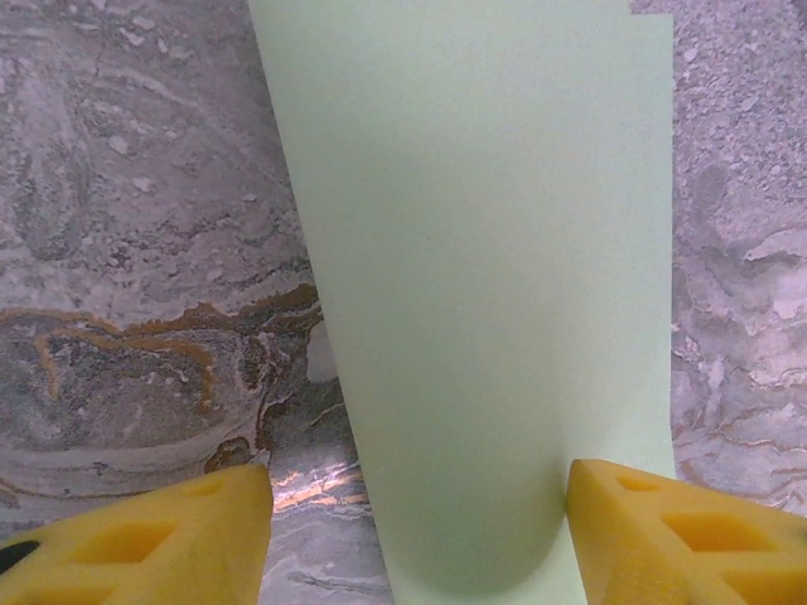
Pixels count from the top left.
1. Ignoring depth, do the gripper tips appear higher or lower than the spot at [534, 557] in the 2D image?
higher
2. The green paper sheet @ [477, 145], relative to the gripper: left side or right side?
right
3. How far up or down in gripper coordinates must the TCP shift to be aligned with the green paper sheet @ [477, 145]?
59 mm up
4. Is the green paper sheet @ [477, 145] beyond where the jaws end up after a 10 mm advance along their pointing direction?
yes
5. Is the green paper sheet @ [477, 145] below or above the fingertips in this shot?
above
